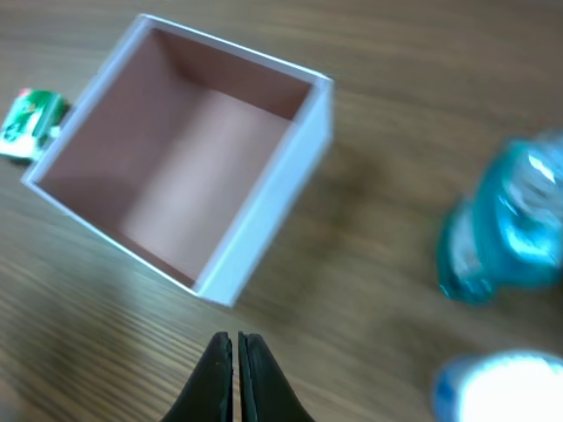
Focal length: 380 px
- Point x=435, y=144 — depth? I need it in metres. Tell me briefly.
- Point x=435, y=144 is at a depth of 0.362 metres.
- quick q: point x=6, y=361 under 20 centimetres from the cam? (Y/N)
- N
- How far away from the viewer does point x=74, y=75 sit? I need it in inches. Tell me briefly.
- Point x=74, y=75 appears at a camera distance of 18.0 inches.
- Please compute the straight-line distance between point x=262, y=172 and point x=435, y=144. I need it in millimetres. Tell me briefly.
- Taking depth into account, point x=262, y=172 and point x=435, y=144 are 162 millimetres apart.
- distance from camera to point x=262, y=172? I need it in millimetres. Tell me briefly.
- Measured from the camera, point x=262, y=172 is 377 millimetres away.
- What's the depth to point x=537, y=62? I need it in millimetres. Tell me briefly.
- Point x=537, y=62 is at a depth of 373 millimetres.
